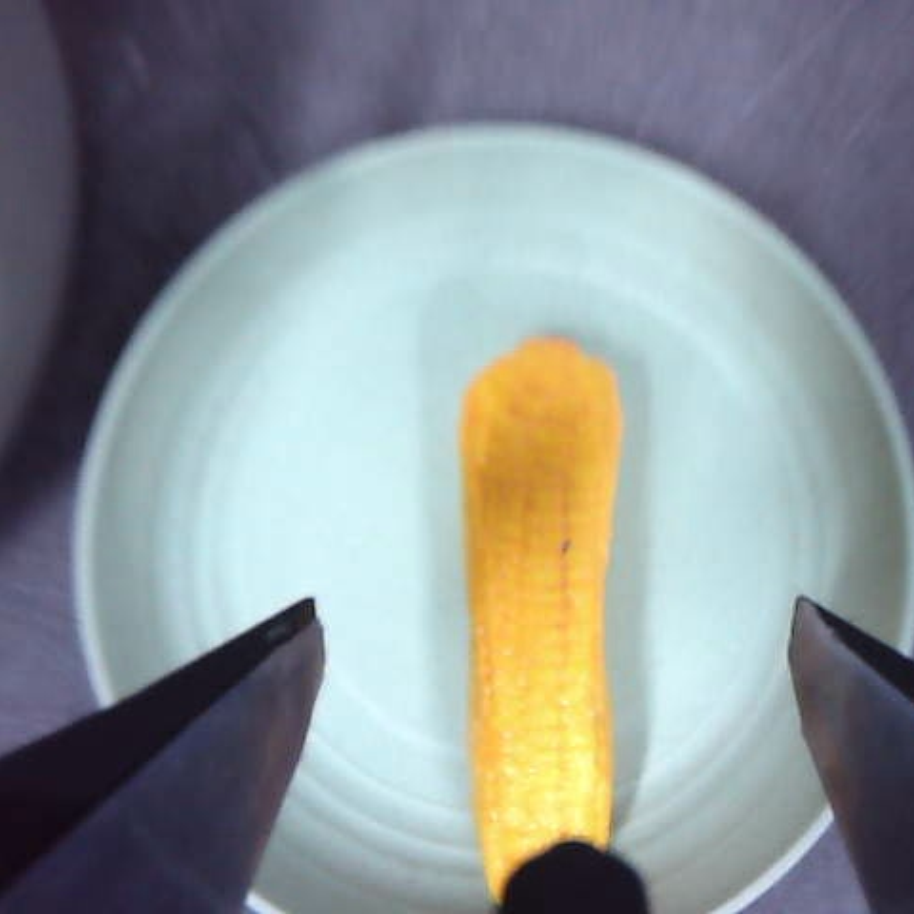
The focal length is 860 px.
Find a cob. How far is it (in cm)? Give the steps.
Pixel: (541, 600)
Endpoints: (540, 337), (540, 850)
Apparent size = 850 - 337 = 513 px
True size ≈ 11.6 cm
Depth = focal length * true size / apparent size = 860 * 11.6 / 513 = 19.4 cm
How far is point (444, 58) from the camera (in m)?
0.25
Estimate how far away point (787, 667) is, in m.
0.12
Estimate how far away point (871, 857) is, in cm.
9.9
